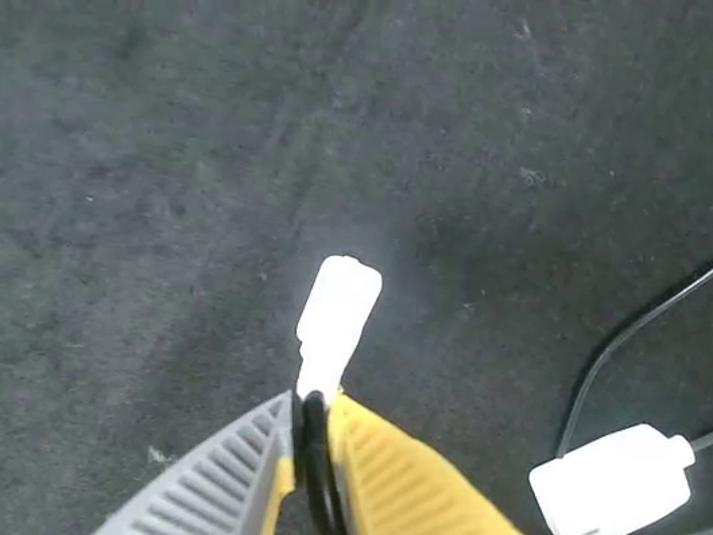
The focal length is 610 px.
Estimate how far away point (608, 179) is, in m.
0.193
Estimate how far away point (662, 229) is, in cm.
19.9
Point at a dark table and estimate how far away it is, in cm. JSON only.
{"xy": [82, 163], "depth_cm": 18.5}
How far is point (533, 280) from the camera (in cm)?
20.4
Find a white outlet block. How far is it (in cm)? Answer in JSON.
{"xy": [611, 489], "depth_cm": 21.9}
